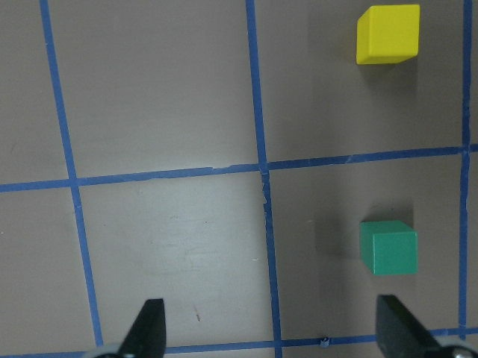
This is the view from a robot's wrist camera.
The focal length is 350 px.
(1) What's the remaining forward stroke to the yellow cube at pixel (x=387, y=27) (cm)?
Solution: 21.3 centimeters
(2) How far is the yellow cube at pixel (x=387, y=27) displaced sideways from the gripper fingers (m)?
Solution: 0.134 meters right
